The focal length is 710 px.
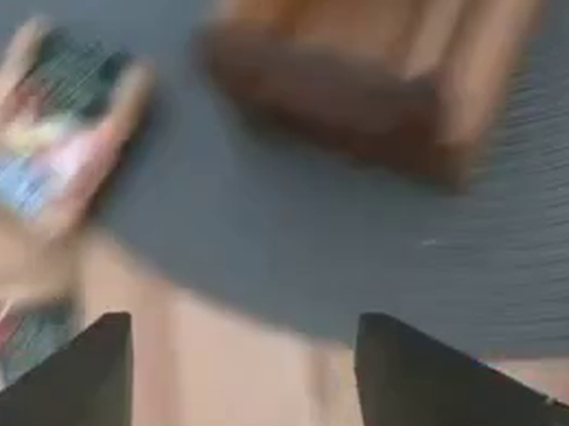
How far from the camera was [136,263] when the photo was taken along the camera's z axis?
0.796 ft

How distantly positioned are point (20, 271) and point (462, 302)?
0.501 ft

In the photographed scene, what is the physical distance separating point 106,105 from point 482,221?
13.2 centimetres

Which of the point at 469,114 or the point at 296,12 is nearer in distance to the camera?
the point at 469,114

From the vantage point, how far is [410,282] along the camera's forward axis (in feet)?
0.73

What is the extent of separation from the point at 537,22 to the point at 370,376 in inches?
6.59

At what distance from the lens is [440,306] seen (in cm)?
21.9

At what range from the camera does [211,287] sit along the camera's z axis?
0.770 feet

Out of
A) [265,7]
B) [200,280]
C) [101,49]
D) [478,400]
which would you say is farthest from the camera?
[101,49]

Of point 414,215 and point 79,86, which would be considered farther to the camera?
point 79,86

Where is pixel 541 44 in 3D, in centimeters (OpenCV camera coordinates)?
(7.8, -5.2, 23.2)

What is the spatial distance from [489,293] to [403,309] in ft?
0.08

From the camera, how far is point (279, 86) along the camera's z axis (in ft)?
0.67

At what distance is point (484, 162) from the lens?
226 mm

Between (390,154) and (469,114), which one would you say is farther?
(390,154)

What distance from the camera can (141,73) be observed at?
0.25 m

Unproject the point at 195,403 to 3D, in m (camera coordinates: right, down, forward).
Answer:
(-0.029, 0.062, 0.227)

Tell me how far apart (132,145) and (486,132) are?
119mm

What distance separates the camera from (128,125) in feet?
0.81

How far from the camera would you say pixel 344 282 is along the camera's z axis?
22.6 cm

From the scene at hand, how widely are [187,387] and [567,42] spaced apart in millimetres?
160

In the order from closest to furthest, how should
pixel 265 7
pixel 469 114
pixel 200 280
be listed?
pixel 469 114 < pixel 265 7 < pixel 200 280

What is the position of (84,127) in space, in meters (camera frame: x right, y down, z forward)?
(-0.072, -0.031, 0.247)
